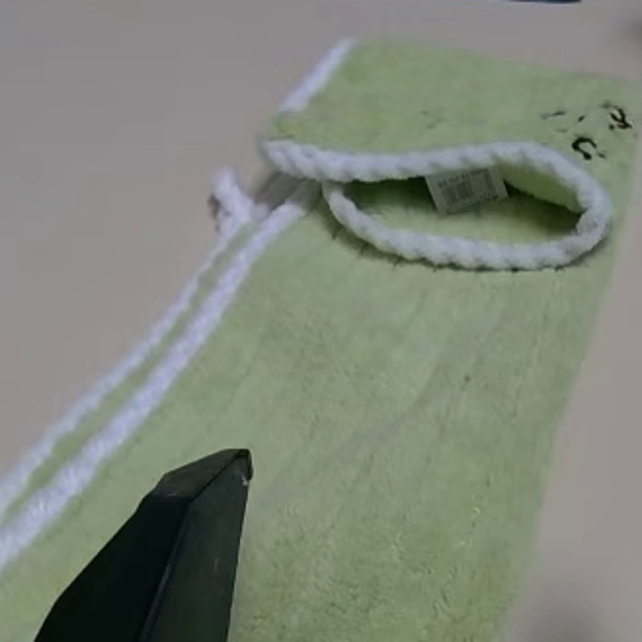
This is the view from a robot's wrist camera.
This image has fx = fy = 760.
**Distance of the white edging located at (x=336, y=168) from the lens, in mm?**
256 mm

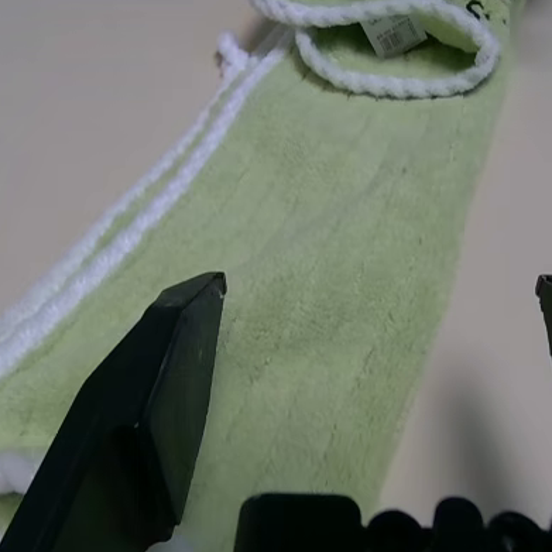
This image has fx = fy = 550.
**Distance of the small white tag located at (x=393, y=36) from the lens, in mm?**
260 mm

